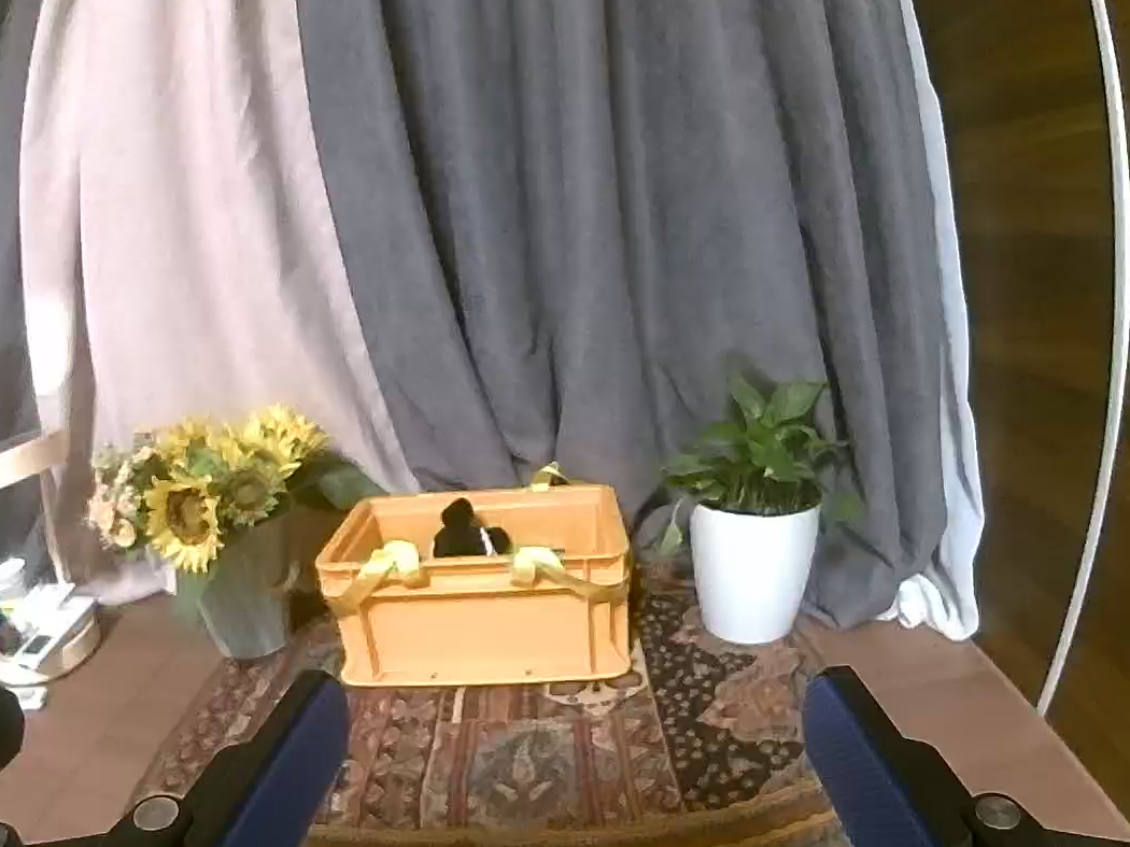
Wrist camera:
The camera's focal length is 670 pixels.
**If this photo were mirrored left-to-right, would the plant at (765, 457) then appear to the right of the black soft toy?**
no

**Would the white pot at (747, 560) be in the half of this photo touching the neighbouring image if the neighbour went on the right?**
yes

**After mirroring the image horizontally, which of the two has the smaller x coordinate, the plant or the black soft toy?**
the plant

